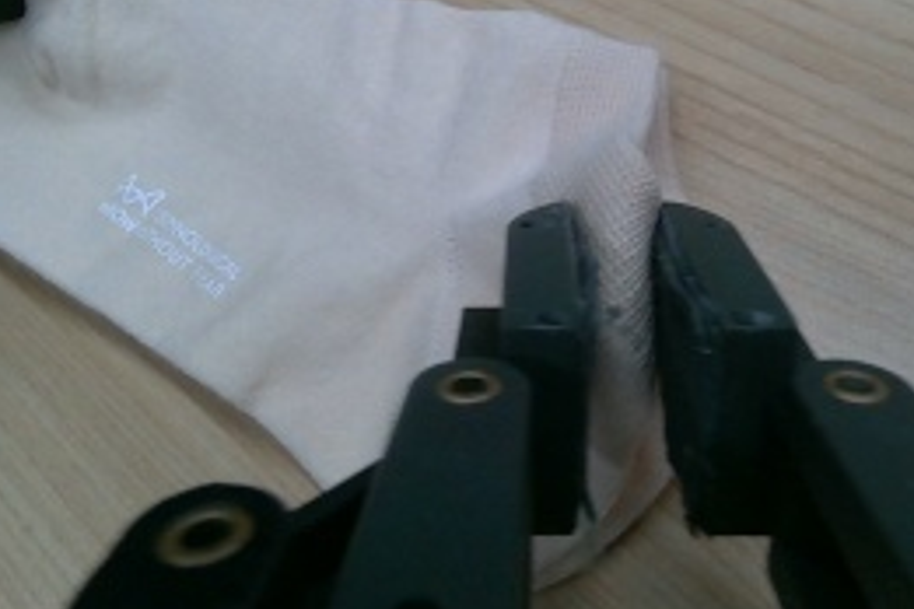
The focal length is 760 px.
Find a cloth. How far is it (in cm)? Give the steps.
Position in the image: (250, 141)
Edges: (225, 396), (400, 3)
Size in pixels = √((400 - 225)² + (396 - 3)²) = 430 px
Physical size ≈ 8.0 cm
Depth = focal length · physical size / size in pixels = 760 · 8.0 / 430 = 14.1 cm
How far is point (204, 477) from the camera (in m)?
0.13
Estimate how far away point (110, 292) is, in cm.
14.1
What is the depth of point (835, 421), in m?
0.06
